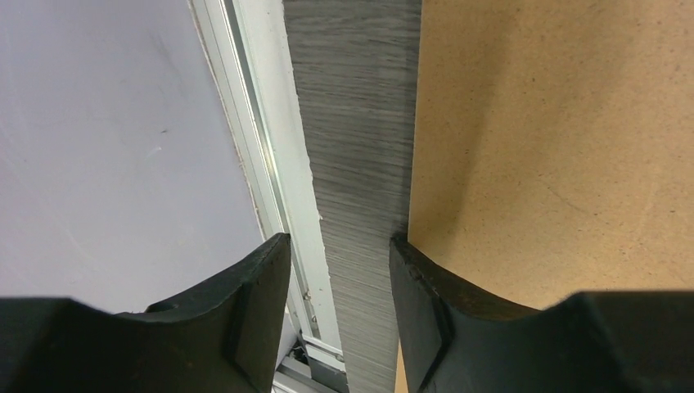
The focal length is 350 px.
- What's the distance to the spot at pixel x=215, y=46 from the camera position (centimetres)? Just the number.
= 17.3
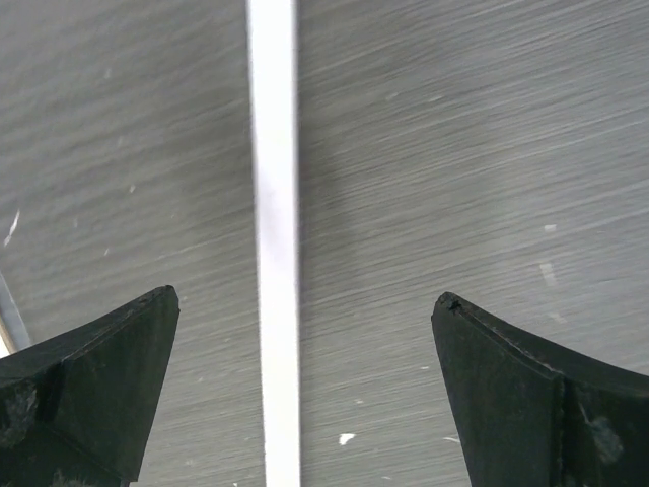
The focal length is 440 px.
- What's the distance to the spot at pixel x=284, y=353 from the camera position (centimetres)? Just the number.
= 26.0
